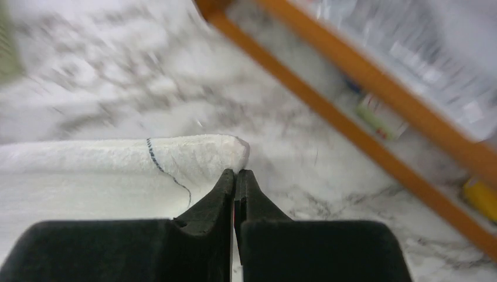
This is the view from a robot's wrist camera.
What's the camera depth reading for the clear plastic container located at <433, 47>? approx. 17.1 cm
